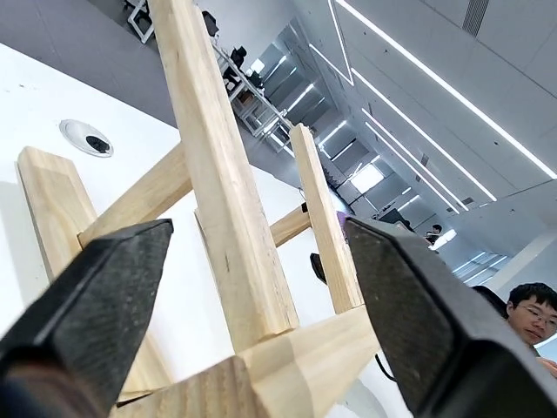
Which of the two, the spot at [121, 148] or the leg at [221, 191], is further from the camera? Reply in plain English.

Depth comparison of the spot at [121, 148] and the leg at [221, 191]: the farther is the spot at [121, 148].

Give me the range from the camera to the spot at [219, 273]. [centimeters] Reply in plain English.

The camera's distance to the spot at [219, 273] comes out to 10.4 cm.

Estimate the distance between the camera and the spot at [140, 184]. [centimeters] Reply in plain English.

The spot at [140, 184] has a depth from the camera of 18.5 cm.

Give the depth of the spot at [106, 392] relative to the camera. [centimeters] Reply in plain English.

The spot at [106, 392] appears at a camera distance of 6.2 cm.

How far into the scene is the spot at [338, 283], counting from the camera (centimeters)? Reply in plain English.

From where the picture was taken, the spot at [338, 283] is about 23.0 cm away.

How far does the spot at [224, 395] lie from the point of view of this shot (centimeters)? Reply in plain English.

In camera coordinates, the spot at [224, 395] has a depth of 7.0 cm.

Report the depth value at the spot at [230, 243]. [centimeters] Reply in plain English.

The spot at [230, 243] appears at a camera distance of 10.4 cm.

